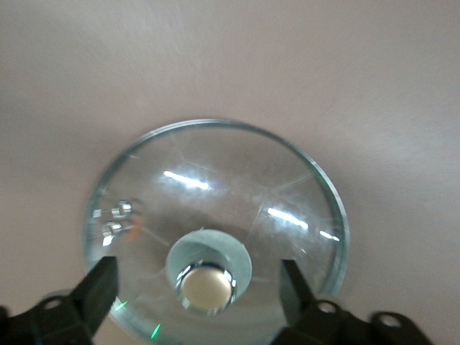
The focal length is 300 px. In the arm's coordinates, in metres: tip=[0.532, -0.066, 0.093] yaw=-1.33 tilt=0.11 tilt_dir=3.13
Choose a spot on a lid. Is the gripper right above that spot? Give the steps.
Lid: at (216, 185)
Where the gripper would land: (209, 212)
Gap right in the picture: about 0.007 m
Gap up in the picture: about 0.026 m
Picture right, in the arm's axes = (cos(yaw), sin(yaw)) = (cos(-1.33), sin(-1.33)) = (0.238, -0.971)
Picture up, in the arm's axes = (-sin(yaw), cos(yaw)) = (0.971, 0.238)
Move = gap right * picture right + gap up * picture up = 0.007 * (0.238, -0.971) + 0.026 * (0.971, 0.238) = (0.027, -0.001) m
Target = tip + move = (0.532, -0.066) + (0.027, -0.001) = (0.559, -0.067) m
Length of the move = sqrt(0.027^2 + (-0.001)^2) = 0.027 m
Lined up (within 0.02 m)? 0.027 >= 0.02, so no
